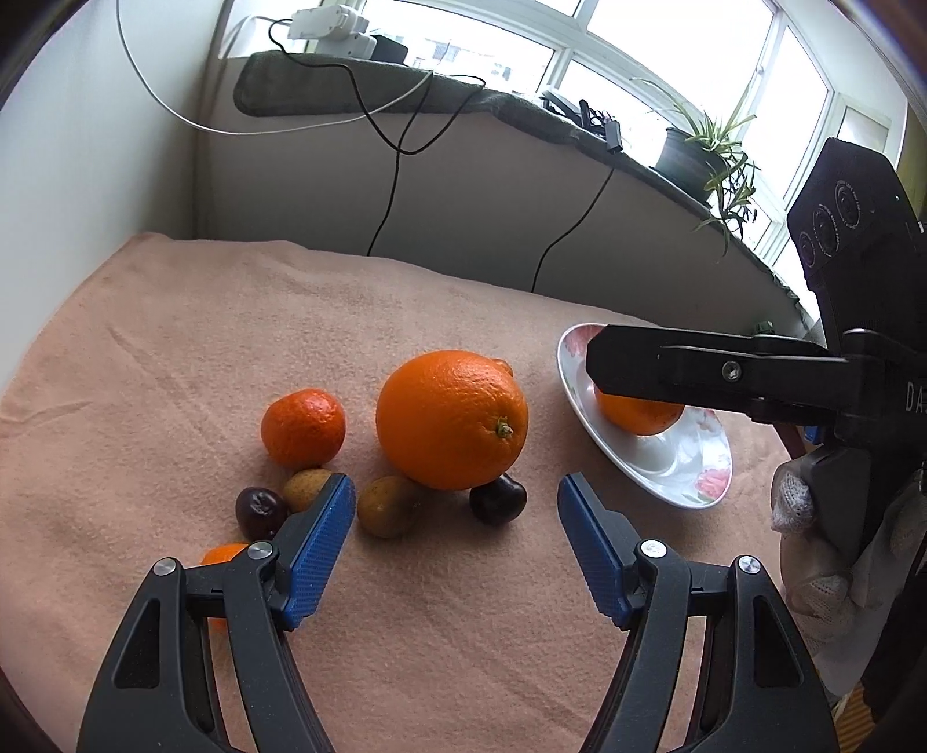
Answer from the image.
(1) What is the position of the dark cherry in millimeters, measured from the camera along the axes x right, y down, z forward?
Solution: (-76, 50, 117)
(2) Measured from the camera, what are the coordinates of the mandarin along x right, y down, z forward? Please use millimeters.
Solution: (-63, 17, 137)
